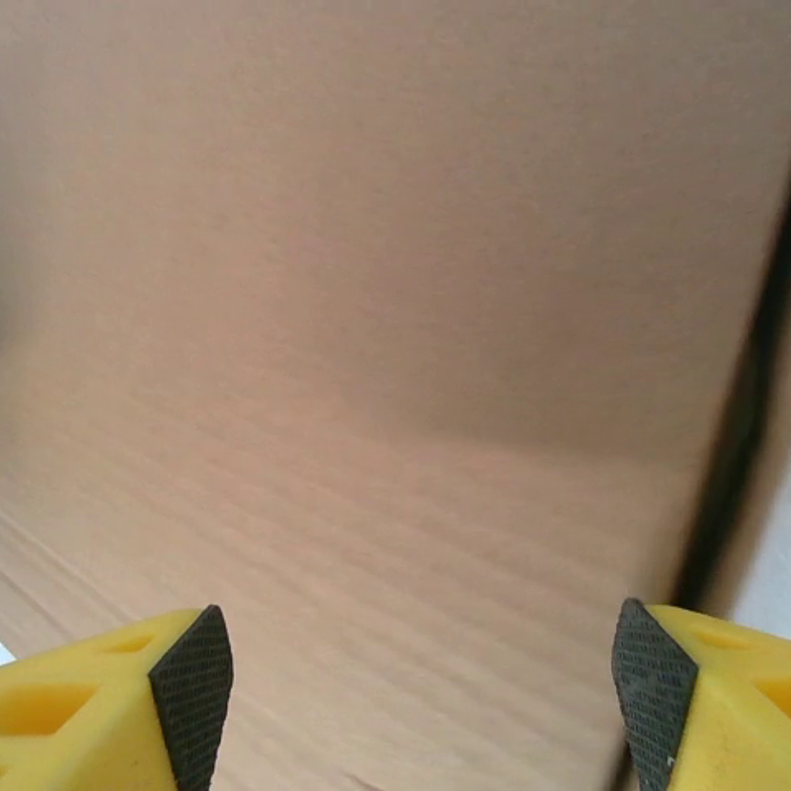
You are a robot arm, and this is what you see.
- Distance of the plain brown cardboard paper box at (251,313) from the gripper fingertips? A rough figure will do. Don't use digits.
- twelve centimetres
